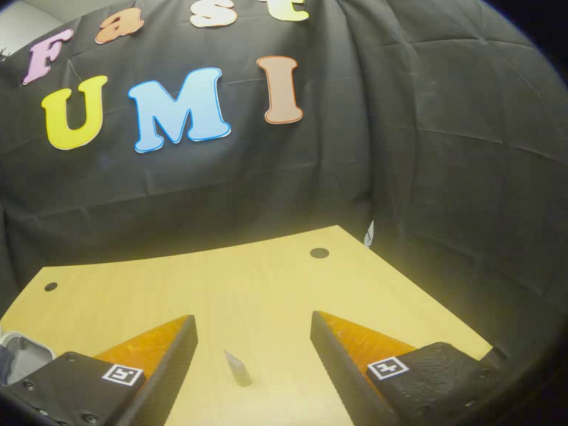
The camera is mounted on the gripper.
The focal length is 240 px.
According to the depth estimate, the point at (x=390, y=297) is 44.9 centimetres from the camera.
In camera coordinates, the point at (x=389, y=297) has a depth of 45.3 centimetres.
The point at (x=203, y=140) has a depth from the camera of 73.2 centimetres.
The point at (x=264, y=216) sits 87.5 centimetres from the camera.
